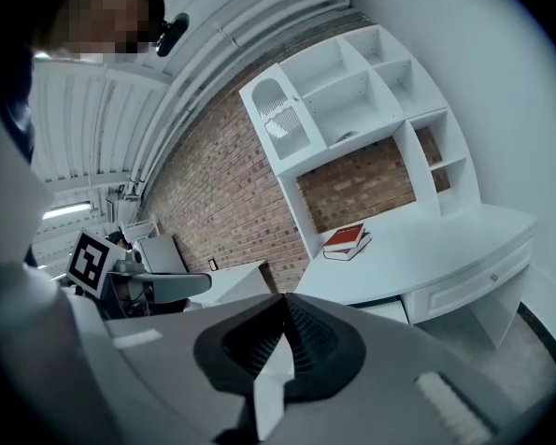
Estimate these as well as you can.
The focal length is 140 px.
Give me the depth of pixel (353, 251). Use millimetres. Measured from the camera, pixel (353, 251) is 584 mm away.
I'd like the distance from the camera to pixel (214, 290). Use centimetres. The distance between the lens and pixel (214, 290) is 96.5 cm.
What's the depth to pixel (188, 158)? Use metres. Looking through the camera, pixel (188, 158) is about 1.494 m away.
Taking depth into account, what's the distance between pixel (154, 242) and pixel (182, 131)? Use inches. Pixel (154, 242) and pixel (182, 131) sit about 62.2 in from each other.
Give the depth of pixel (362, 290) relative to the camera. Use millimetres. From where the picture was taken, pixel (362, 290) is about 364 mm away.
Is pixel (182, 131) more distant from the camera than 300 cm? no
